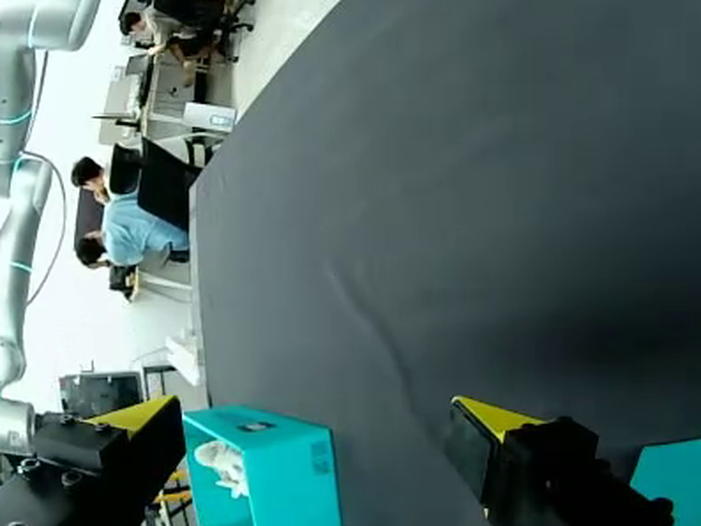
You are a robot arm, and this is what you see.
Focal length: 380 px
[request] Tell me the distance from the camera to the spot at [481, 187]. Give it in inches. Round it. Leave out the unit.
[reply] 13
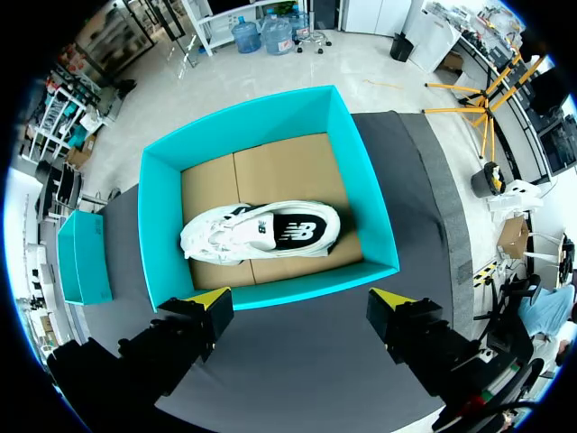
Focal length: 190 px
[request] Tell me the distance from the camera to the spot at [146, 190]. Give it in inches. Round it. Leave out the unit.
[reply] 10
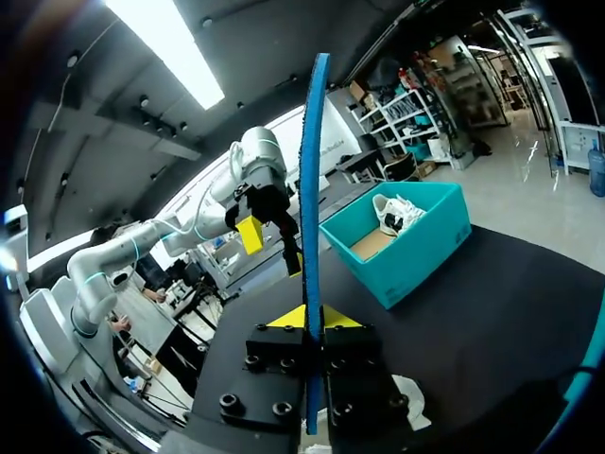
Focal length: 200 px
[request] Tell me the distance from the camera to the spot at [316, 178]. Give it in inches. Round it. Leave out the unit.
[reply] 3
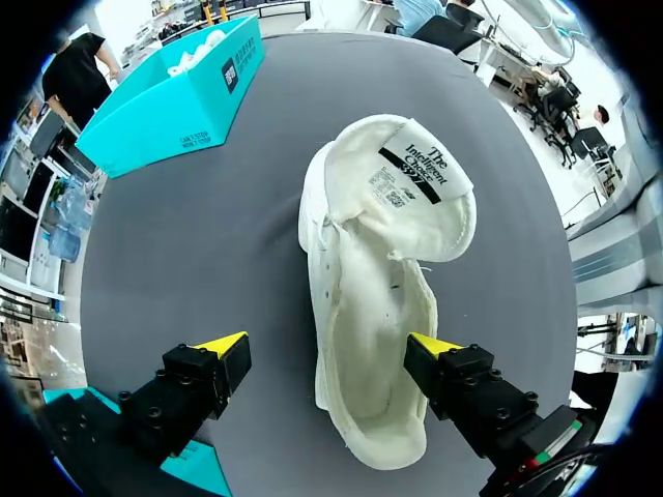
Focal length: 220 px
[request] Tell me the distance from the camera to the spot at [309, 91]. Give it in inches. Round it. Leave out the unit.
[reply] 12
